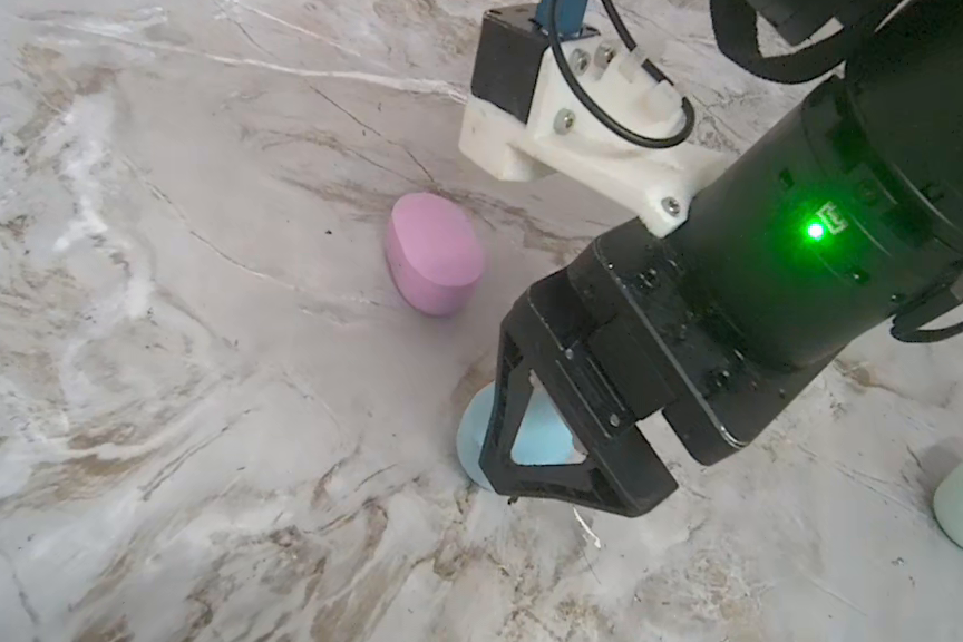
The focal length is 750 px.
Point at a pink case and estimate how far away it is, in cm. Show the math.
Location: (436, 255)
Endpoints: (410, 194), (456, 310)
Span in pixels = sqrt((456 - 410)^2 + (310 - 194)^2) = 125 px
Real span ≈ 6.0 cm
Distance = focal length * real span / span in pixels = 750 * 6.0 / 125 = 36.0 cm
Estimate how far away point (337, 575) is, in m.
0.27
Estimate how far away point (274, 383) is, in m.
0.31
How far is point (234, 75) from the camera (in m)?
0.43
